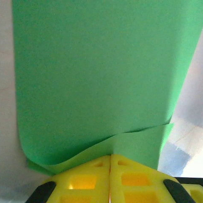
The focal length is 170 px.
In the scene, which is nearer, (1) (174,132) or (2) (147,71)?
(2) (147,71)

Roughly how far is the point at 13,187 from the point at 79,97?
0.04 meters

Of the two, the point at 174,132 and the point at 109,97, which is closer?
the point at 109,97

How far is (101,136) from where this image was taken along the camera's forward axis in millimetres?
79

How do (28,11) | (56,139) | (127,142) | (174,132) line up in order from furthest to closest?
(174,132) → (127,142) → (56,139) → (28,11)

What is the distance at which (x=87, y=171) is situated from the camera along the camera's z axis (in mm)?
71

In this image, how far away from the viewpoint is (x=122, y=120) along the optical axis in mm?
84

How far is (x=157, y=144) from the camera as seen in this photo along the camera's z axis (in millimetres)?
117

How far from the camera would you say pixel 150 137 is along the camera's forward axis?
0.11 meters

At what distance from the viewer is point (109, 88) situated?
0.229ft

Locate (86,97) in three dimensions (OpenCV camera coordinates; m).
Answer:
(-0.006, -0.002, 0.064)

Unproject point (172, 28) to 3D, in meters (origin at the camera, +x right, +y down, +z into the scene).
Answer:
(0.035, -0.036, 0.080)

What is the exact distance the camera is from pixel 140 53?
0.07 meters

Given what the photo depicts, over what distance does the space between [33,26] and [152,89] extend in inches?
2.56

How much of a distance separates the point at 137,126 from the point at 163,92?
25mm

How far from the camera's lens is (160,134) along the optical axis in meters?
0.11
